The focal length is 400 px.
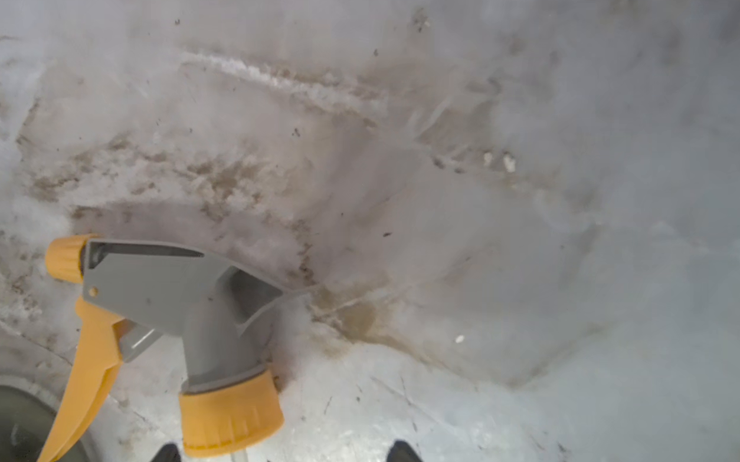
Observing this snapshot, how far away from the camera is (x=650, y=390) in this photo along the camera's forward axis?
0.134 metres

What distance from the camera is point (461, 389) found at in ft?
0.437

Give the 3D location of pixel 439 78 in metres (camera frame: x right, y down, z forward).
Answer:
(0.019, -0.042, 0.125)

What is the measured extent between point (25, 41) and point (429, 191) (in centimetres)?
14.7

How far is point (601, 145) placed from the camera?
0.420ft

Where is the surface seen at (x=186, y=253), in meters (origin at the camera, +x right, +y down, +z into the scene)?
(-0.057, 0.007, 0.115)

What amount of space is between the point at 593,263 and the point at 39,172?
184 millimetres

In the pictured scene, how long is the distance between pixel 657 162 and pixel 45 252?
7.78 inches

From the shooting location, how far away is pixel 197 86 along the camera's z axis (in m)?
0.122

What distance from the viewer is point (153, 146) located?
0.406 feet

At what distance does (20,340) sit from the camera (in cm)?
12.8

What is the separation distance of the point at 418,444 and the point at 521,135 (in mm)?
95

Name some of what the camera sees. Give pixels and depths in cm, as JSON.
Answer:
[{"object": "orange-trigger nozzle", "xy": [173, 310], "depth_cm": 11.0}]

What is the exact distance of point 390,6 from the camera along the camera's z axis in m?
0.123

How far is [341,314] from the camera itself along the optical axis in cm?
13.0
